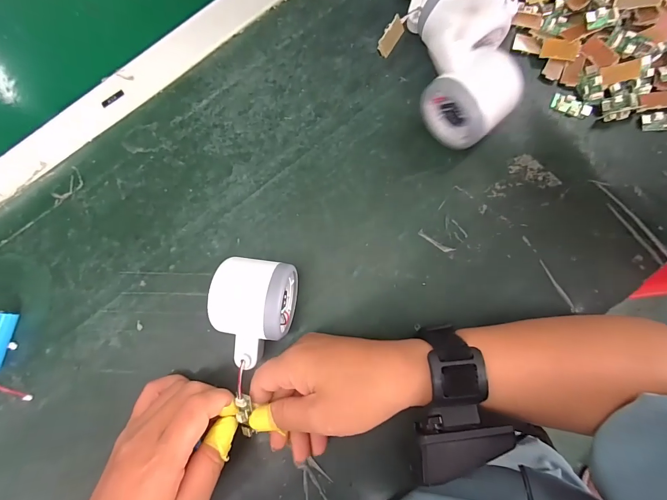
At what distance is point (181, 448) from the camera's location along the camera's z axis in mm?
215

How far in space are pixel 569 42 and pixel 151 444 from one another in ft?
1.49

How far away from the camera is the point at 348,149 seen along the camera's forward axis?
1.018ft

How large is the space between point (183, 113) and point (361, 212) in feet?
0.64

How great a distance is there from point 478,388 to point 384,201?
16.5 centimetres

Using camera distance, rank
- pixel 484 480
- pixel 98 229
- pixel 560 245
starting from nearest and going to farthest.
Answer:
pixel 484 480 → pixel 560 245 → pixel 98 229

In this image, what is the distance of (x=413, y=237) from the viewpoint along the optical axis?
0.29 metres

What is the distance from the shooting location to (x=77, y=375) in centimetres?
29.1

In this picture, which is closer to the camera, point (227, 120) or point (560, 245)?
point (560, 245)

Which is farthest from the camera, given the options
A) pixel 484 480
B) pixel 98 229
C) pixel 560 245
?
pixel 98 229

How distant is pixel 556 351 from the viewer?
0.709 ft

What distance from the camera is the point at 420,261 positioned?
289 mm

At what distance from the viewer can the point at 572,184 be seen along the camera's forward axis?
0.29m

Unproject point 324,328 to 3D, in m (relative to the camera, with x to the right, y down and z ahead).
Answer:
(-0.007, 0.068, 0.289)

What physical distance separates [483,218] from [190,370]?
0.28 metres

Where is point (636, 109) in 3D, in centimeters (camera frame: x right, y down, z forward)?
(26.2, -12.2, 28.9)

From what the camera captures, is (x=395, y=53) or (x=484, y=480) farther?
(x=395, y=53)

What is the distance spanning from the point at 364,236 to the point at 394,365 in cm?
11.9

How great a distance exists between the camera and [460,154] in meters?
0.30

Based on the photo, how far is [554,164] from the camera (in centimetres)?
29.3

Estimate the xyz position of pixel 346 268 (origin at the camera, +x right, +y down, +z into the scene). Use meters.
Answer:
(0.012, 0.016, 0.293)

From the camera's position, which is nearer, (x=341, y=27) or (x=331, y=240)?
(x=331, y=240)

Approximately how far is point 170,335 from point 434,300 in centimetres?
23.1
